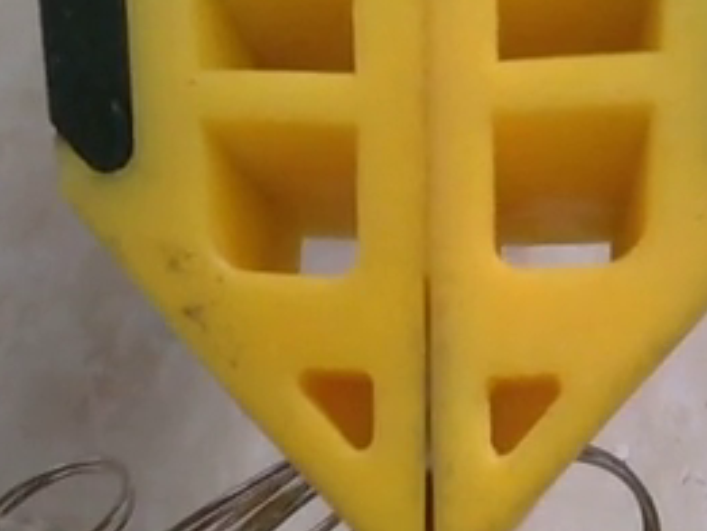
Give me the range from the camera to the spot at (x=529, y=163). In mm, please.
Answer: 75 millimetres.
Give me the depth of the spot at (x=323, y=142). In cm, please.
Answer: 7.4 centimetres.
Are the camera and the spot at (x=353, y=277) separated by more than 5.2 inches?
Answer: No.
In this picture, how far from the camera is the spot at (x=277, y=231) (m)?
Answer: 0.088 metres.
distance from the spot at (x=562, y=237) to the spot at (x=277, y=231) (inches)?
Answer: 0.9 inches.
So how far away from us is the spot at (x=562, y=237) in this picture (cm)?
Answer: 8.9 centimetres.
